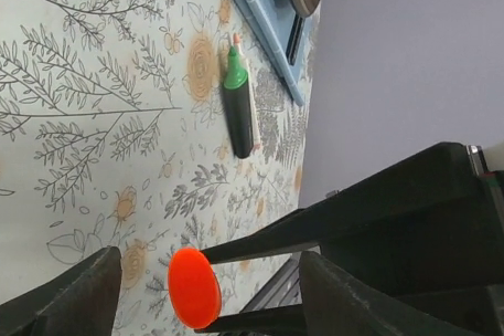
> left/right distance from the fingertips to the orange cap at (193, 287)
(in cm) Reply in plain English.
The lateral move that lines the hand up with the orange cap at (193, 287) is 0.6 cm left.
